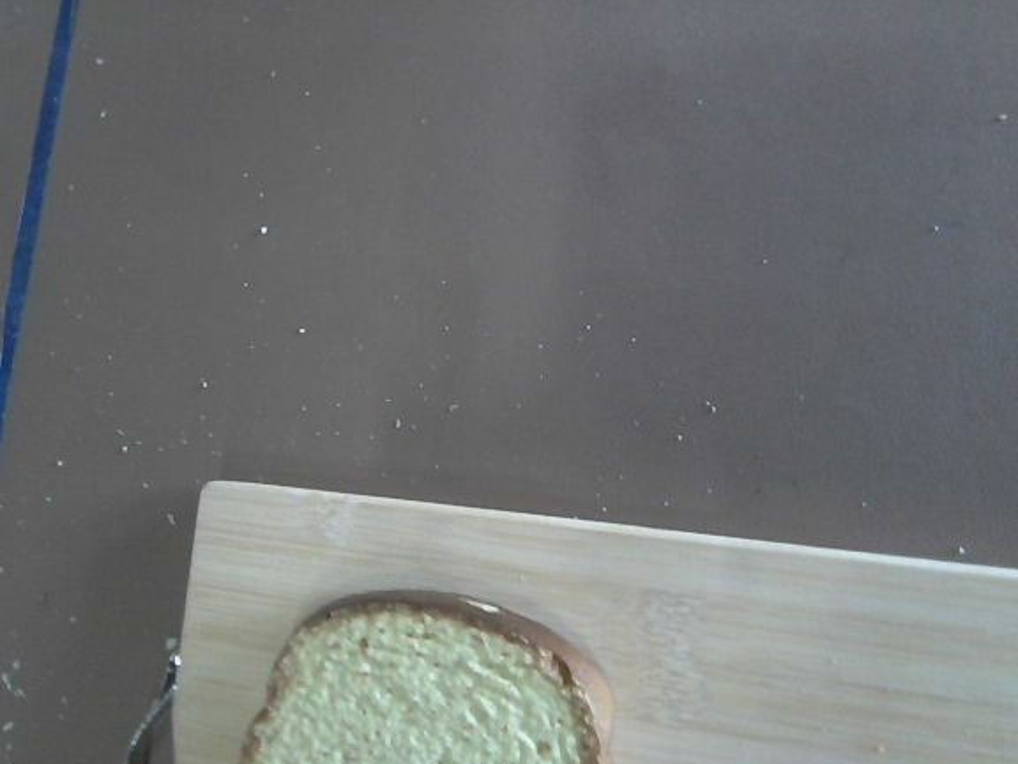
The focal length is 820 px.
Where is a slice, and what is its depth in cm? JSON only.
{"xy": [400, 692], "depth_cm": 24.5}
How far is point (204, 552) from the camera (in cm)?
28.9
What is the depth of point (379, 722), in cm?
24.5
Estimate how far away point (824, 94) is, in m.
0.267
